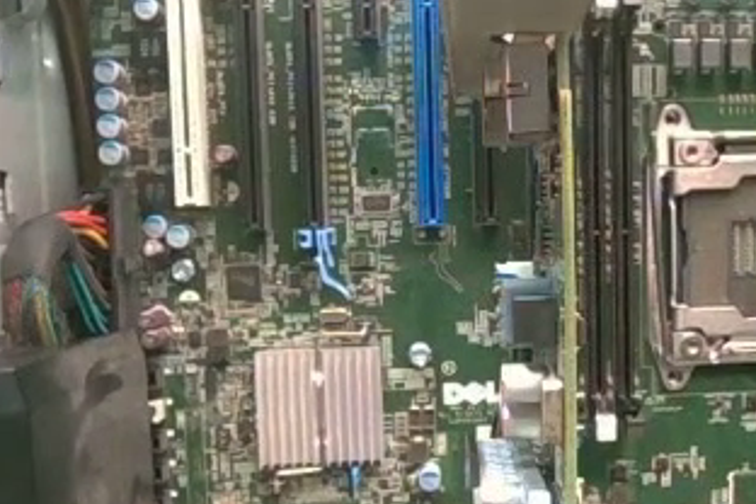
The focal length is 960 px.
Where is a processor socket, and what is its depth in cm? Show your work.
Pixel: (749, 204)
Endpoints: (746, 133), (751, 363)
Size in the image = √((751 - 746)² + (363 - 133)²) = 230 px
Real size ≈ 8.3 cm
Depth = focal length · real size / size in the image = 960 · 8.3 / 230 = 34.6 cm
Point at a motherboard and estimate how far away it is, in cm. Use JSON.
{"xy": [357, 265], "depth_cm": 33.6}
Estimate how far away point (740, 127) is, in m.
0.342
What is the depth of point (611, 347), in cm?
34.3
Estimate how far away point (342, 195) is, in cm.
33.5
